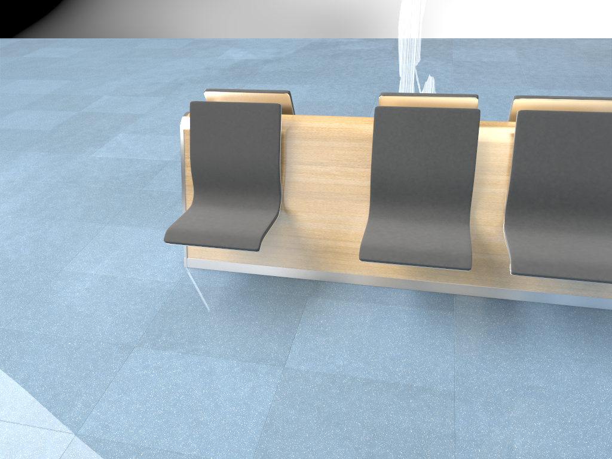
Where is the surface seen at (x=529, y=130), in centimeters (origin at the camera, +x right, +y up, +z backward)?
(102, 45, -242)

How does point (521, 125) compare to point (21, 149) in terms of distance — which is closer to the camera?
point (521, 125)

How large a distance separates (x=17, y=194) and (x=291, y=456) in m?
3.06

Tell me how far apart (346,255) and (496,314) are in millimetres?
800

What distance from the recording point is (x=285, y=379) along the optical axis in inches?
91.1

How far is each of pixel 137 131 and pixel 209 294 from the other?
2594 mm

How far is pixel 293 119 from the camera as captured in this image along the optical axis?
9.07ft

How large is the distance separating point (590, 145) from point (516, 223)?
0.47m

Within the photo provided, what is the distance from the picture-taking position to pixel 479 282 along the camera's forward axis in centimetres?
269

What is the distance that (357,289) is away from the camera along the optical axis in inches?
110

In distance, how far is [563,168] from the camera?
241 centimetres

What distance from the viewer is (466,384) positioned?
88.2 inches

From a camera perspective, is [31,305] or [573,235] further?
[31,305]

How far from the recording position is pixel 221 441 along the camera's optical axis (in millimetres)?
2070

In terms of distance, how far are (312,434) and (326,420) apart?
85mm

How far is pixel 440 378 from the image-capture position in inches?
89.6

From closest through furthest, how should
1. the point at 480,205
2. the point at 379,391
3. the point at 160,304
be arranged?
1. the point at 379,391
2. the point at 480,205
3. the point at 160,304

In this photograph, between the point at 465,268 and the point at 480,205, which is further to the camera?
the point at 480,205

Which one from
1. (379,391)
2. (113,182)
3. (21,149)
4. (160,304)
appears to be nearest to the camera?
(379,391)

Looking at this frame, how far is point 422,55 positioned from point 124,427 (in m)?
5.66

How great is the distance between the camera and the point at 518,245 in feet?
7.81

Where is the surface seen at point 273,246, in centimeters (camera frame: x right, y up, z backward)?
(-18, -9, -290)

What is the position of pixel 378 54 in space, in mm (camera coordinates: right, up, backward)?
(908, 2194, -6630)
